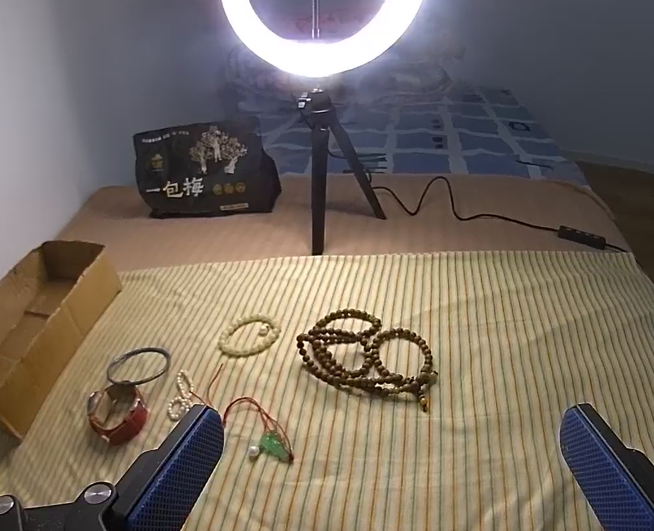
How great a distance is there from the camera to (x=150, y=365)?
366mm

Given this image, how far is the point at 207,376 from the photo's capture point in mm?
348

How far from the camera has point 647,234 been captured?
102.7 centimetres

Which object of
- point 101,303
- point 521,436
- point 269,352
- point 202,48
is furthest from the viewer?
point 202,48

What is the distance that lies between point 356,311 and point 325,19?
0.319 metres

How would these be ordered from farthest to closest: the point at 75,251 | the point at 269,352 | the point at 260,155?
the point at 260,155
the point at 75,251
the point at 269,352

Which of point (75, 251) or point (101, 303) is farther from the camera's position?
point (75, 251)

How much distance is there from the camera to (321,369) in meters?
0.340

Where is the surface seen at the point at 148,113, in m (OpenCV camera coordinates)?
(-0.463, -0.384, 0.897)

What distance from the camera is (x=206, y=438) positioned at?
98 millimetres

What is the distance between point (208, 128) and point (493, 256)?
43.4 centimetres

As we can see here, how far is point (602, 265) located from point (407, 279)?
9.60 inches

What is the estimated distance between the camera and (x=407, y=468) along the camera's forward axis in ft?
0.835

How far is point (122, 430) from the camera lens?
289mm

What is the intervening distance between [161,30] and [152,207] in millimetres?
587

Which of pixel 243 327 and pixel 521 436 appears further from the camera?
pixel 243 327

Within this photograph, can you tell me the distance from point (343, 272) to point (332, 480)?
24.3 cm

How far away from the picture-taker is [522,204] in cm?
54.8

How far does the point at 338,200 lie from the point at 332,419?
1.259 feet

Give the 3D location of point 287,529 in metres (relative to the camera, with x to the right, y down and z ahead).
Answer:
(-0.033, 0.175, 0.227)

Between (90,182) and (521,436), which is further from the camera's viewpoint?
(90,182)

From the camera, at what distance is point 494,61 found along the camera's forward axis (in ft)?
4.448

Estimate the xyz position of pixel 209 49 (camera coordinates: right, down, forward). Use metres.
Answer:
(-0.395, -0.680, 1.102)
